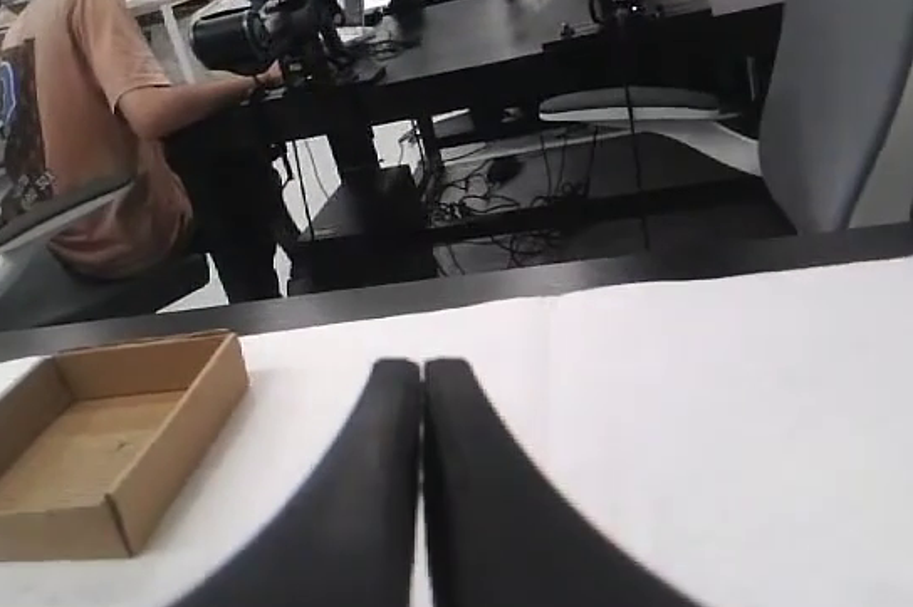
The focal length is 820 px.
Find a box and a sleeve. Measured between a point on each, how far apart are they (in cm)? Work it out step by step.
Box: at (67, 472), depth ≈ 51.0 cm
Sleeve: at (114, 51), depth ≈ 153.6 cm
Gap across the image ≈ 55.6 cm
Depth gap = 153.6 − 51.0 = 102.6 cm
Total distance = √(gap across the image² + depth gap²) = √(55.6² + 102.6²) = 116.7 cm
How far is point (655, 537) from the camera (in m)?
0.363
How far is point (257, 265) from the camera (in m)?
1.920
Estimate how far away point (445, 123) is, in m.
3.141
